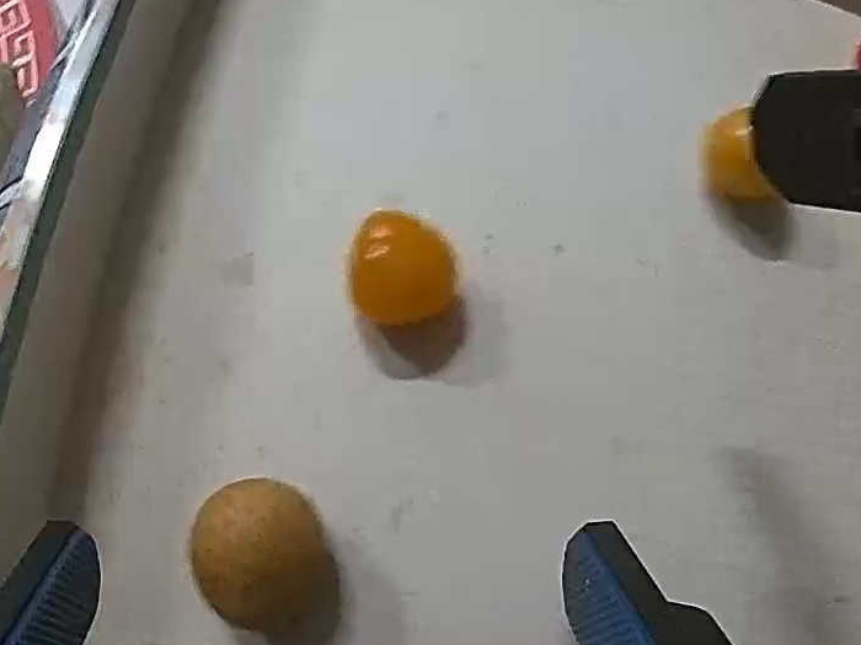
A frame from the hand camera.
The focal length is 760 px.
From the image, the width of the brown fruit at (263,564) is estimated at 0.9 inches.
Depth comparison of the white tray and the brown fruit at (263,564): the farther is the white tray.
